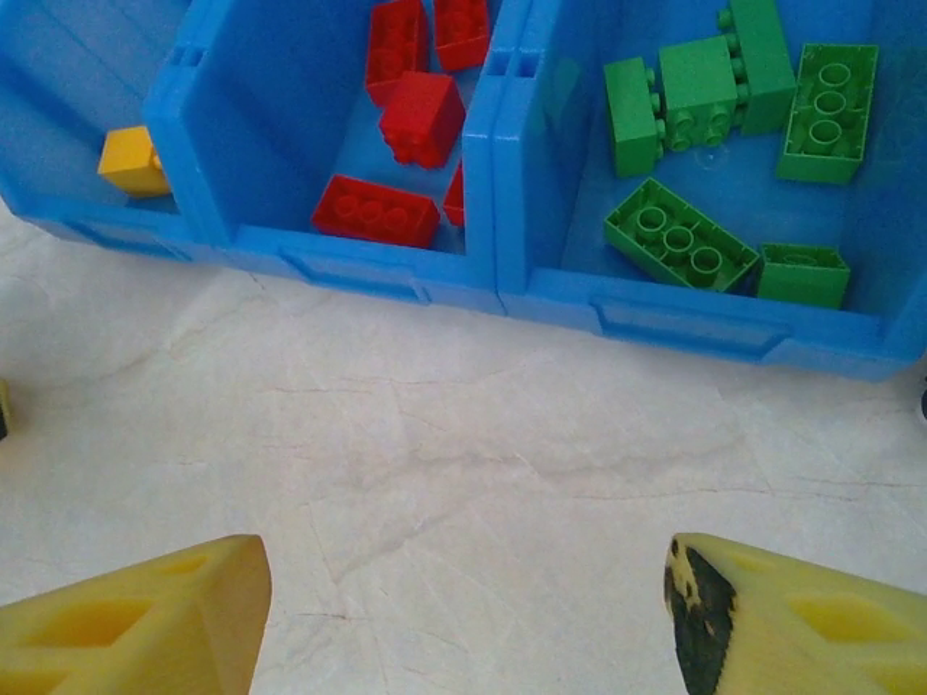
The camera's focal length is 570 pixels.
Prompt: Suppose the green lego at pixel x=655, y=228 is rotated so it points at the green brick at pixel x=800, y=274. Does it then point left or right in the camera's view?
Response: right

Prompt: Which is nearer the left edge of the frame, the green brick at pixel x=800, y=274 or the green lego at pixel x=655, y=228?
Response: the green lego

